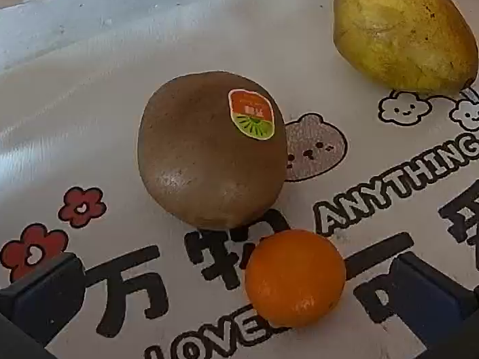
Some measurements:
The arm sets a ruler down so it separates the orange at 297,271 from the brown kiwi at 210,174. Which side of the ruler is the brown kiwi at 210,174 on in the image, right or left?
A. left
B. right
A
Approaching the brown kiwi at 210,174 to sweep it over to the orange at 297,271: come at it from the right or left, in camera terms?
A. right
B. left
B
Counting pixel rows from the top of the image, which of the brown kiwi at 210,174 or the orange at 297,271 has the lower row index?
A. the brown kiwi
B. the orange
A
